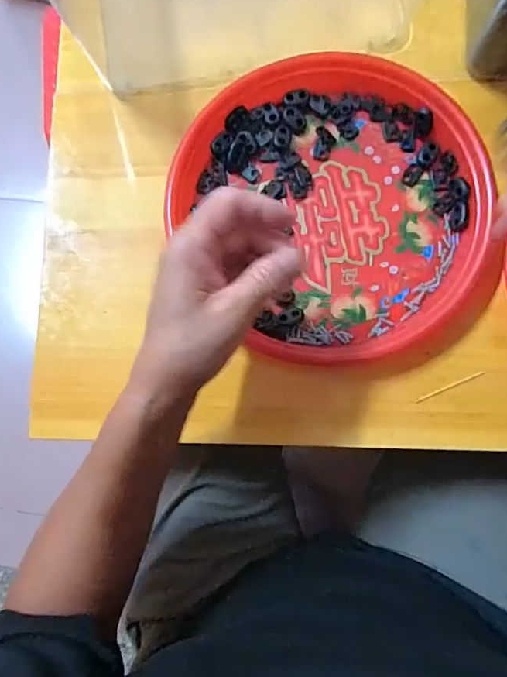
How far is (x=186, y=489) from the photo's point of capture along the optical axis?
41.4cm

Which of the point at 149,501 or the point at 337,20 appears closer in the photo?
the point at 149,501

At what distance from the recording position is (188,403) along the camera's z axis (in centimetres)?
28.5

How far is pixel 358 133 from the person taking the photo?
1.308 feet

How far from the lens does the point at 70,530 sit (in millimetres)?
279

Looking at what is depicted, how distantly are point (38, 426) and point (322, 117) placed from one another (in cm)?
33.4

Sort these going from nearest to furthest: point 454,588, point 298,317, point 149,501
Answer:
1. point 149,501
2. point 298,317
3. point 454,588

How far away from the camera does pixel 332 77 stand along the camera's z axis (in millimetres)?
394

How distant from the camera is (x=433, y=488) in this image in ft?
1.46

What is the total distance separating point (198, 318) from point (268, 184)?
0.19 metres

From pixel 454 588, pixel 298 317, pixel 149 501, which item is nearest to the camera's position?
pixel 149 501

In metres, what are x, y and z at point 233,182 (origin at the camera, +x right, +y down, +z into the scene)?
(-0.017, -0.124, 0.388)

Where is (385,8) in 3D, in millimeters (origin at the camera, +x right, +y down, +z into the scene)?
(106, -266, 412)

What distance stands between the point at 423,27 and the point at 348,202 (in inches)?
6.36

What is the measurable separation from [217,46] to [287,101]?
8.0 centimetres

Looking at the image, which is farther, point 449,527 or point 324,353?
point 449,527

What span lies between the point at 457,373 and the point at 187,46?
0.34m

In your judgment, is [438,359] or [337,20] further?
[337,20]

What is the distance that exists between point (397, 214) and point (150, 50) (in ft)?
0.79

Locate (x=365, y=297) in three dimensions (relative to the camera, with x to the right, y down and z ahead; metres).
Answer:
(0.086, -0.030, 0.375)

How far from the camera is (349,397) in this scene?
1.233 feet

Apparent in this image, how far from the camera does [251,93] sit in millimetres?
385

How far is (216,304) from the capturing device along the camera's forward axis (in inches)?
9.78
